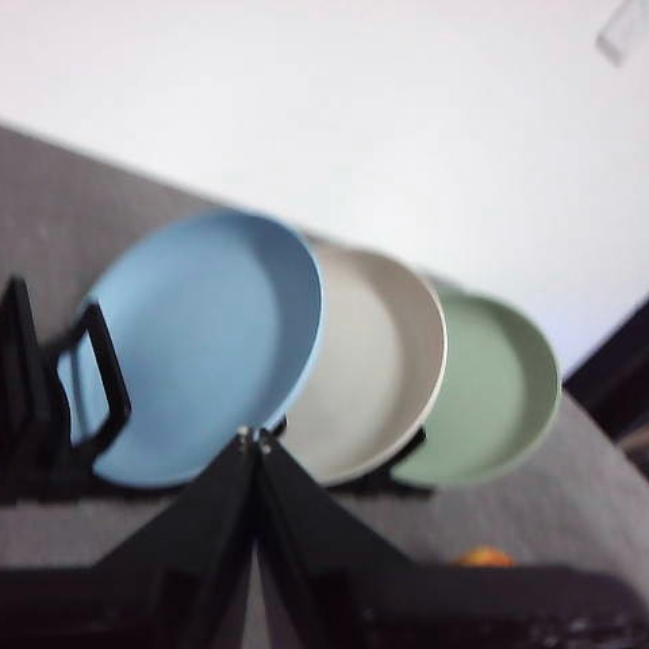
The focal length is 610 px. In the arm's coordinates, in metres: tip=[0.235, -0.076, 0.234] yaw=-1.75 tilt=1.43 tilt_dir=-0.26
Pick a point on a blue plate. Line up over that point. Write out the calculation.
Blue plate: pixel (211, 304)
Going straight down, the gripper lands: below the image
Offset right in the image ≈ 0.031 m
Offset up in the image ≈ 0.283 m
Image right, in the arm's axes = (cos(yaw), sin(yaw)) = (cos(-1.75), sin(-1.75)) = (-0.178, -0.984)
Image up, in the arm's axes = (-sin(yaw), cos(yaw)) = (0.984, -0.178)
Move = offset right · image right + offset up · image up = 0.031 · (-0.178, -0.984) + 0.283 · (0.984, -0.178) = (0.273, -0.081) m
Target = tip + move = (0.235, -0.076) + (0.273, -0.081) = (0.508, -0.157) m
Length of the move = √(0.273² + (-0.081)²) = 0.285 m
Lined up before moving (within 0.02 m)? 0.285 ≥ 0.02, so no
